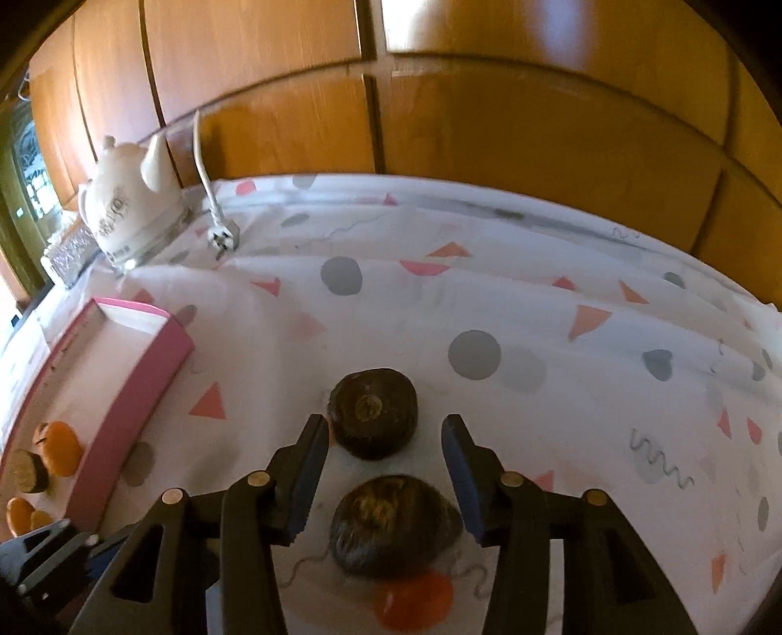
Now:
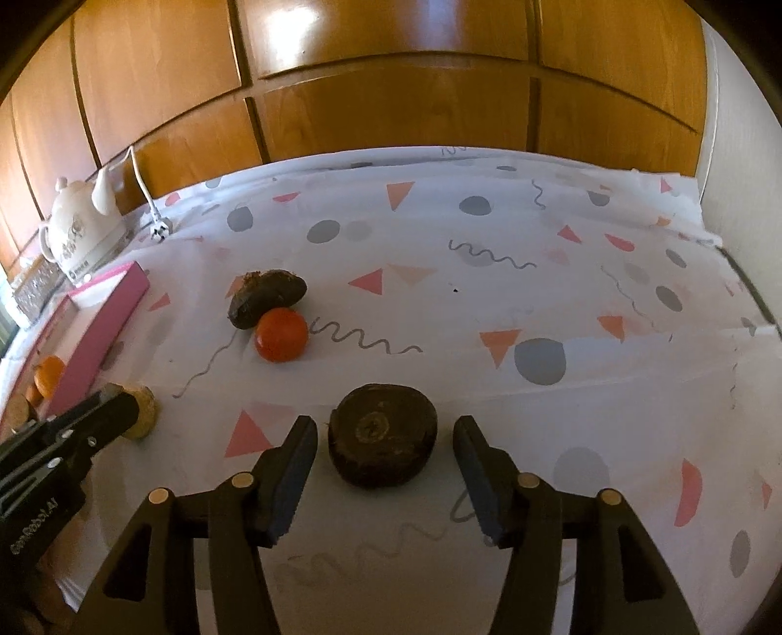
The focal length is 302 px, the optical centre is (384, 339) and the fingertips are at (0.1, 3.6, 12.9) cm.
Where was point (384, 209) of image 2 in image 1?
[559, 336]
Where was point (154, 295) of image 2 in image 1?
[200, 377]
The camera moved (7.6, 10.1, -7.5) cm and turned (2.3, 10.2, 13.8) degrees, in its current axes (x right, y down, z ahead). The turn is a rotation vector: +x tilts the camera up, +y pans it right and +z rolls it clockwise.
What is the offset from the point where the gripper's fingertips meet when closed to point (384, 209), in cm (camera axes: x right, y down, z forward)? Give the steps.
In image 1: (559, 336)
Lens distortion: too large to triangulate
Estimated depth ≈ 25.5 cm
Right of the camera ≈ 0.0 cm
Down from the camera ≈ -11.8 cm
From the fingertips = (right, down, depth) - fingertips = (0.0, -11.8, 25.5) - (0.1, 3.6, 12.9) = (-0.1, -15.4, 12.6) cm
Between the fingers? no
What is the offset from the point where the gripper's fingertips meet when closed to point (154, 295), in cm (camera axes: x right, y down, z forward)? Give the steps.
In image 1: (200, 377)
Lens distortion: too large to triangulate
Estimated depth ≈ 21.7 cm
Right of the camera ≈ -21.3 cm
Down from the camera ≈ -4.1 cm
From the fingertips = (right, down, depth) - fingertips = (-21.3, -4.1, 21.7) - (0.1, 3.6, 12.9) = (-21.4, -7.7, 8.8) cm
Between the fingers? no
